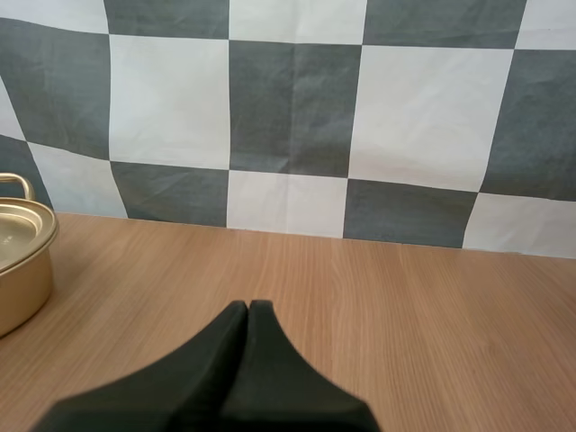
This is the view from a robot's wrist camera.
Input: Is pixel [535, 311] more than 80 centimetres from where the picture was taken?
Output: No
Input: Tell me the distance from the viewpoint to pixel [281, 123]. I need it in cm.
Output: Somewhere near 43.4 centimetres.
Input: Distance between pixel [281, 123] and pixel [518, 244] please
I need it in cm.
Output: ~33.6 centimetres
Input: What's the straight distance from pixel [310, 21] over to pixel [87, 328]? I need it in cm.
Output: They're about 38.8 centimetres apart.
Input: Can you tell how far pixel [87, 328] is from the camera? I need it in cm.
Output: Pixel [87, 328] sits about 30.2 centimetres away.
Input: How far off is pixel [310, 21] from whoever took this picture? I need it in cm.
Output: 39.1 centimetres from the camera.
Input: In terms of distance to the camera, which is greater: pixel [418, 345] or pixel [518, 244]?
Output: Pixel [518, 244] is further.
